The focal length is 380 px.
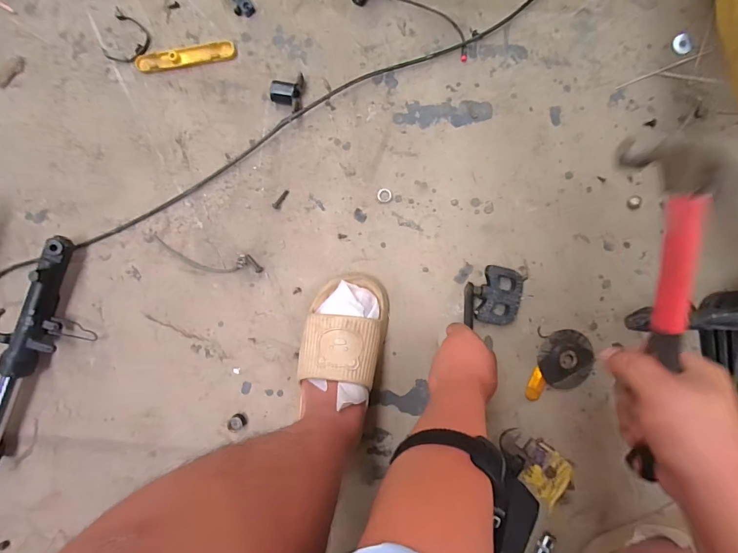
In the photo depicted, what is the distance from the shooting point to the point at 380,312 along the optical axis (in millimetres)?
560

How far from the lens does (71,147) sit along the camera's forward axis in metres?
0.604

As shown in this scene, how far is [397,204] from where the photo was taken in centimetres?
58.3

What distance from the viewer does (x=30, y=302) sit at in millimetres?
556

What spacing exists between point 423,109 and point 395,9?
15.6 centimetres

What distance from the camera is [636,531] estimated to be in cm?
57.0

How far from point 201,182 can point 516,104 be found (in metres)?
0.497

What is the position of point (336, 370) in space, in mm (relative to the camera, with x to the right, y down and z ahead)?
(-43, 126, 508)

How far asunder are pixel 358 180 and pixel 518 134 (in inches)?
10.05

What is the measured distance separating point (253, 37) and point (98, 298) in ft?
1.545

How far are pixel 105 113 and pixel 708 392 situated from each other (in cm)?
80.9

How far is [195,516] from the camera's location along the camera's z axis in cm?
19.4

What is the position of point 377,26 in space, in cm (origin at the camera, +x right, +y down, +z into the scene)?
(1.2, -38.1, 57.9)

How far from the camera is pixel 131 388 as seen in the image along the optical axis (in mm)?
587

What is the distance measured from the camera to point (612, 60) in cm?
57.3

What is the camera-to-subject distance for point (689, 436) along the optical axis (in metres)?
0.261

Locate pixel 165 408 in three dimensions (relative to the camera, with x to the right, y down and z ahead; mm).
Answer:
(-318, 206, 593)

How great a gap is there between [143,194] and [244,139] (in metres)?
0.182
